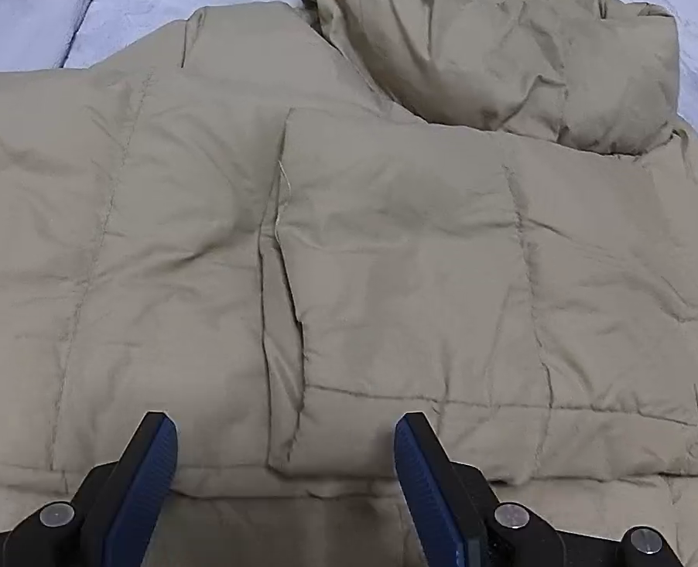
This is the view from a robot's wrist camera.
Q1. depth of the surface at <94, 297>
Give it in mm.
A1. I'd estimate 138 millimetres.

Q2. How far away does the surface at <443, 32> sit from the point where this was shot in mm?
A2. 201 millimetres, roughly.

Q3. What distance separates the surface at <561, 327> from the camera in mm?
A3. The surface at <561, 327> sits about 168 millimetres away.

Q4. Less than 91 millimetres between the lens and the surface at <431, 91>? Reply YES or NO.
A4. NO

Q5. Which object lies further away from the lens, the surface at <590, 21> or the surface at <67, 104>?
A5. The more distant is the surface at <590, 21>.

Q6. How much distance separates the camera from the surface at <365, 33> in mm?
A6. Around 209 millimetres.

